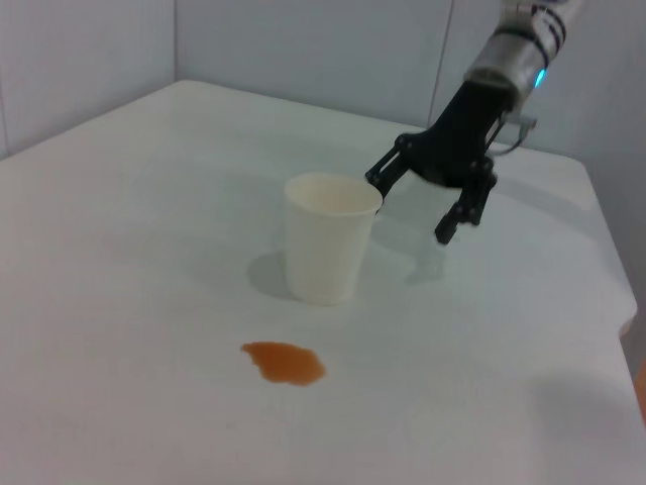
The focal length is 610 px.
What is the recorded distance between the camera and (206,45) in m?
0.871

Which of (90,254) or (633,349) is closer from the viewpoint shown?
(90,254)

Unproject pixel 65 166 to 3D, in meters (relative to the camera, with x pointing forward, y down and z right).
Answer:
(0.594, -0.076, -0.240)

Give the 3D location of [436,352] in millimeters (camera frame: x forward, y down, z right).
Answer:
(421, 73, 82)

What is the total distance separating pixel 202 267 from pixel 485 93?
0.259 m

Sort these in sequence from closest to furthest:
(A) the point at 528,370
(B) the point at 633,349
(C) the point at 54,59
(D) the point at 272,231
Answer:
1. (A) the point at 528,370
2. (D) the point at 272,231
3. (C) the point at 54,59
4. (B) the point at 633,349

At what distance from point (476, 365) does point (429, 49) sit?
51.0 centimetres

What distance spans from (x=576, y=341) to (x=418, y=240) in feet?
0.532

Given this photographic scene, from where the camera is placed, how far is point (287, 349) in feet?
1.313

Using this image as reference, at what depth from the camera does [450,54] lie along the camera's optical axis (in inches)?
31.44

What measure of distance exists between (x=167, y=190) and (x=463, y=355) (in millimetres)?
314

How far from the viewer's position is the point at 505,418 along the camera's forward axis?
0.372 meters

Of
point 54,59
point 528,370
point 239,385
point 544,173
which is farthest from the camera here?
point 544,173

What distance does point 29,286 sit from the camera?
420 mm

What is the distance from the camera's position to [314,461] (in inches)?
12.74

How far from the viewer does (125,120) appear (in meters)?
0.726

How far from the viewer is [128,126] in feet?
2.330

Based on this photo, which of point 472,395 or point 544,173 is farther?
point 544,173

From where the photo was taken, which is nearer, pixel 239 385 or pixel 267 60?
pixel 239 385

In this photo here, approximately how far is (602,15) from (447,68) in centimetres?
18.7

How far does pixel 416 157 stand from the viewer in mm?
483

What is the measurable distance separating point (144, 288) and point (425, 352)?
0.658 feet

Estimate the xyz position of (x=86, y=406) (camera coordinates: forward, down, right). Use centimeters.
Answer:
(33.4, 8.7, -12.4)
